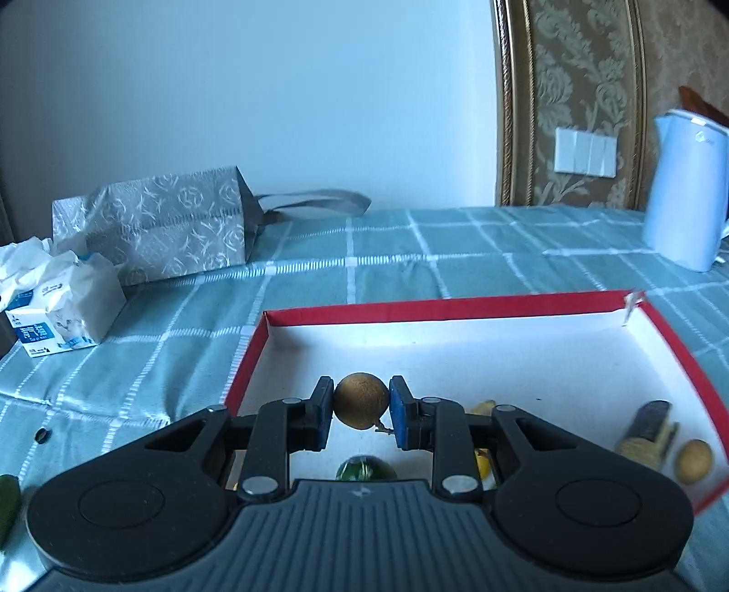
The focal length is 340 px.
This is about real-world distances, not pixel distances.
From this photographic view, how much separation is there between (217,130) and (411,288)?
0.508 meters

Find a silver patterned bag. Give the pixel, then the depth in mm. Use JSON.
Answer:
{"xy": [160, 223], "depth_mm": 355}

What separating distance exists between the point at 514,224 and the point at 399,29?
1.345 ft

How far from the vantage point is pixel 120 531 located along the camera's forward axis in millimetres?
38

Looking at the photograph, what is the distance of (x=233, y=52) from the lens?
47.3 cm

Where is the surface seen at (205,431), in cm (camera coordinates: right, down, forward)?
(-4.1, 3.4, 7.9)

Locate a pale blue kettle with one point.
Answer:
(684, 191)

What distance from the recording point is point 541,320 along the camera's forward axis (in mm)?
240

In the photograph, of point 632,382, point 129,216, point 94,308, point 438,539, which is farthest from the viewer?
point 129,216

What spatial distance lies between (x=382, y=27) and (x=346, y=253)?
1.473ft

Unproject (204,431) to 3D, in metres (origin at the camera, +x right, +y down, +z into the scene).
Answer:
(-0.041, 0.034, 0.079)

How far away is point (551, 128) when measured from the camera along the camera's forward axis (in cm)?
51.1

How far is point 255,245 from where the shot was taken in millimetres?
427

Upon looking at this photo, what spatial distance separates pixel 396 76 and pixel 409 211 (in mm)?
273

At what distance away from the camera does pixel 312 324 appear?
25.1 centimetres

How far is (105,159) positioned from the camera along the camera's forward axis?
548 millimetres

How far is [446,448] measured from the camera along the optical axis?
0.242ft

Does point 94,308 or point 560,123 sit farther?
point 560,123

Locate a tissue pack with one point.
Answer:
(59, 310)

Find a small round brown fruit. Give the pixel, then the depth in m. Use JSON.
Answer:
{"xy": [361, 401], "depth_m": 0.132}

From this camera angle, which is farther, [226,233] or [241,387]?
[226,233]
